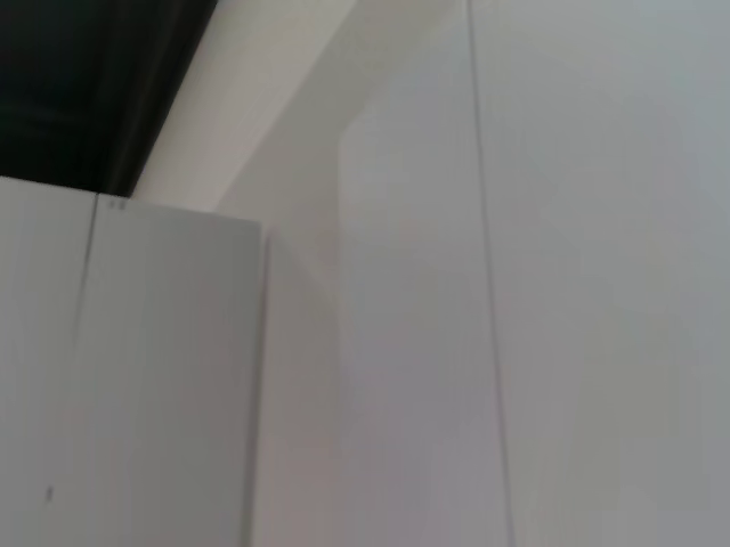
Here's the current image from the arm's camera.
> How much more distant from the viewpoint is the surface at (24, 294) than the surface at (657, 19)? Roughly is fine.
740 millimeters, approximately.
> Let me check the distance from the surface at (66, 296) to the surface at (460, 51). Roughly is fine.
It's about 954 millimeters.
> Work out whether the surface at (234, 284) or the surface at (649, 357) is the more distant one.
Probably the surface at (234, 284).
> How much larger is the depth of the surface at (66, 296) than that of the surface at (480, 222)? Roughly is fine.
The surface at (66, 296) is 577 millimeters farther back.
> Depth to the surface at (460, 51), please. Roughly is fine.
I'd say 951 millimeters.
